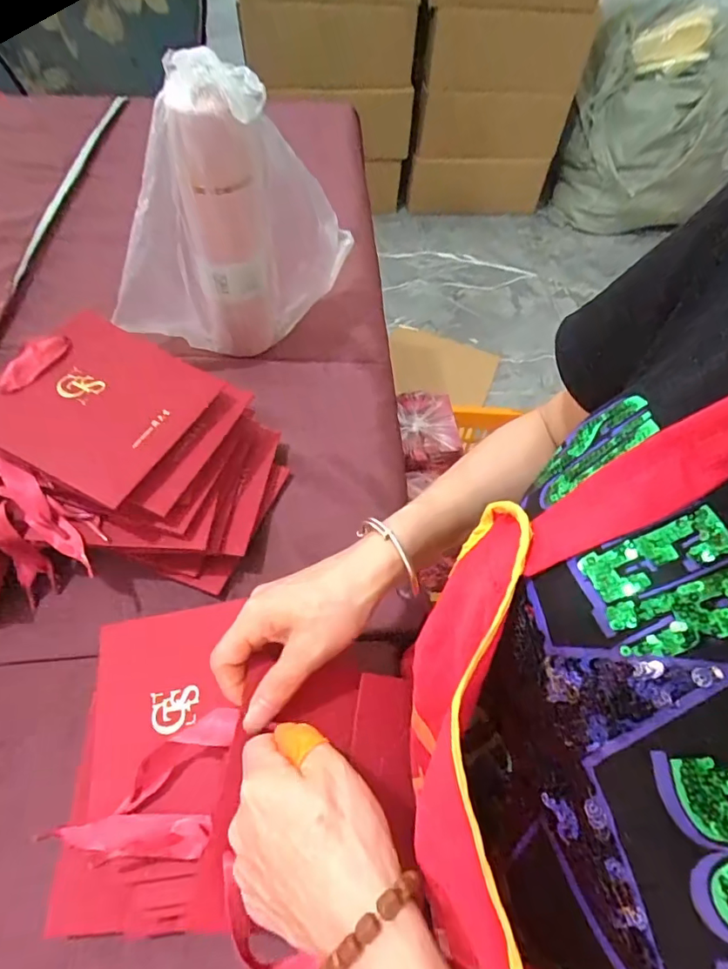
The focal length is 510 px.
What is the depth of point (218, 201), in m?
0.430
